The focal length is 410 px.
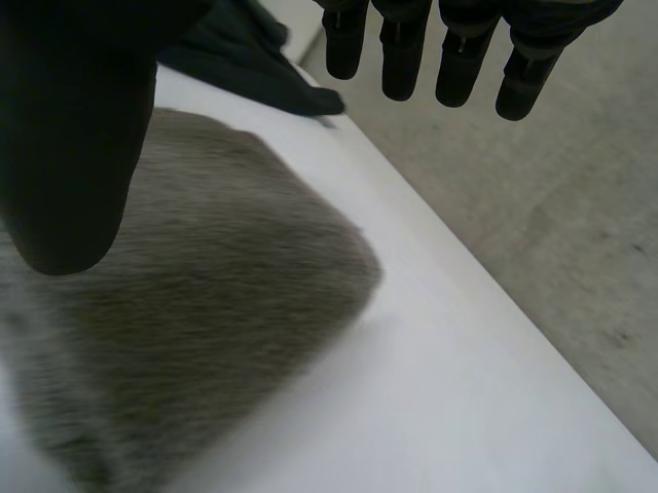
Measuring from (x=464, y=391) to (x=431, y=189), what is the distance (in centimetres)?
44.0

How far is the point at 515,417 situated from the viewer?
1.149 ft

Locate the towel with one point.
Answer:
(176, 350)

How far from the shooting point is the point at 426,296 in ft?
1.364

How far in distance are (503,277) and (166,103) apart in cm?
52.7

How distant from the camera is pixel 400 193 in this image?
2.117 feet

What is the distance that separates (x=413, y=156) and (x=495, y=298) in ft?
0.974

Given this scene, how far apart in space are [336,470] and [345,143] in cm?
53.3

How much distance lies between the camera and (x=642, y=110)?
1.713 ft

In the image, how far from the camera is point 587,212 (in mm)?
558

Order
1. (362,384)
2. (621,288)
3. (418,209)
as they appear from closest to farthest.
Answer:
(362,384) < (621,288) < (418,209)

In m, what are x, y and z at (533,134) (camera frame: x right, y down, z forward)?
(0.311, -0.164, 0.603)

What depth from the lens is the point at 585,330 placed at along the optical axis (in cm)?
55.7

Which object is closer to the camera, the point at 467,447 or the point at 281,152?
the point at 467,447

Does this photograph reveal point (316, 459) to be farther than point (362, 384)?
No

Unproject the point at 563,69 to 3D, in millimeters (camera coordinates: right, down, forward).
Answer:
(344, -251, 579)

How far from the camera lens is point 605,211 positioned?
0.545 metres

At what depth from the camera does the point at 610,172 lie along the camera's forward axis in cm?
54.2
